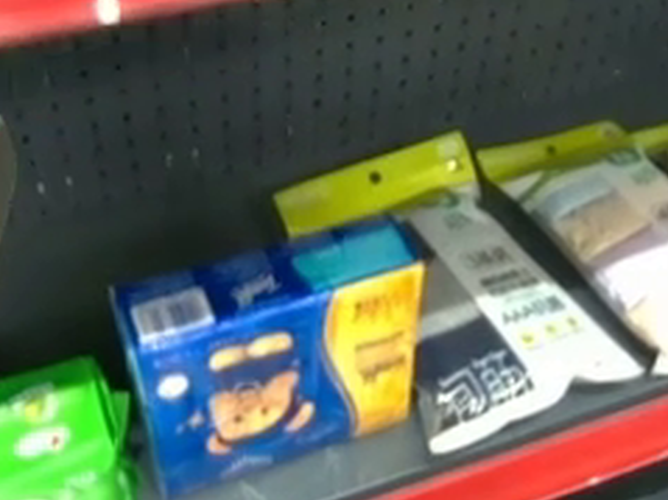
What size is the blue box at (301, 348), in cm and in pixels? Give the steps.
True size ≈ 15.8 cm
Edges: (138, 393), (416, 318)
Apparent size = sqrt((416 - 138)^2 + (393 - 318)^2) = 288 px
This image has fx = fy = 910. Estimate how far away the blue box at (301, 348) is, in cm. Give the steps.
Depth = focal length * true size / apparent size = 910 * 15.8 / 288 = 49.9 cm
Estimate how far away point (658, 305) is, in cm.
62.2
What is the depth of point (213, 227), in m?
0.704
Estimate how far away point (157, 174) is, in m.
0.658
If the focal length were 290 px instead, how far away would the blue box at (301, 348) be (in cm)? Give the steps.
Depth = focal length * true size / apparent size = 290 * 15.8 / 288 = 15.9 cm
